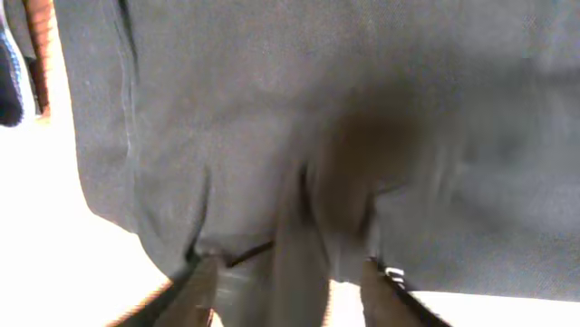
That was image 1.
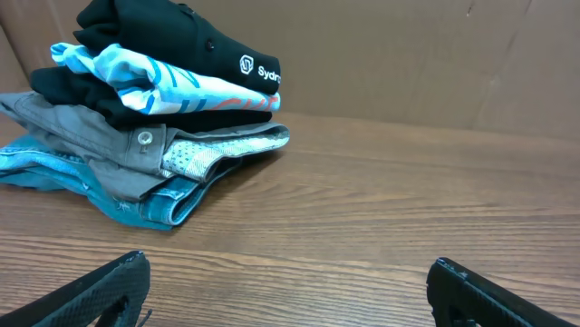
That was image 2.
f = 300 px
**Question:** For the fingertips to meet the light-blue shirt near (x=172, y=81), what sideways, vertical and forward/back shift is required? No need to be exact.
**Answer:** left: 109 millimetres, then up: 21 millimetres, then forward: 206 millimetres

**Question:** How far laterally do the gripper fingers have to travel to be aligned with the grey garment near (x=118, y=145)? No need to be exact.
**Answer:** left: 173 millimetres

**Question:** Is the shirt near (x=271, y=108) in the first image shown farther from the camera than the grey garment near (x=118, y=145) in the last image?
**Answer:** no

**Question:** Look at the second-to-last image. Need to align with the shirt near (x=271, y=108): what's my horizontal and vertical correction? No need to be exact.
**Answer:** left: 10 millimetres, then up: 29 millimetres

